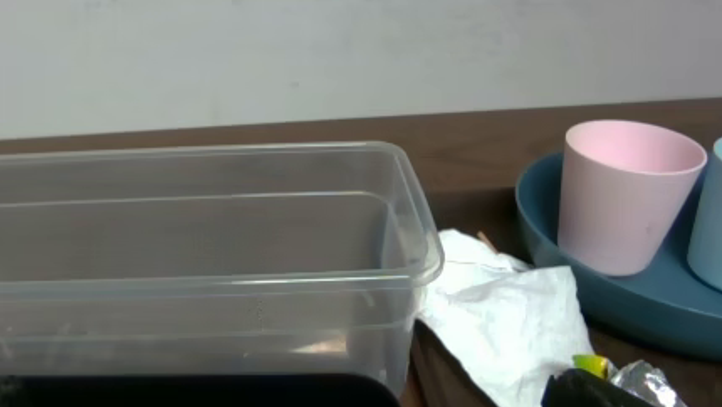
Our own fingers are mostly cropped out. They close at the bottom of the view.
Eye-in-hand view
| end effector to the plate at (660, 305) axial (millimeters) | 158 |
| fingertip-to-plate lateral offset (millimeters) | right by 192 |
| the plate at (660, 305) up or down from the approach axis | down |
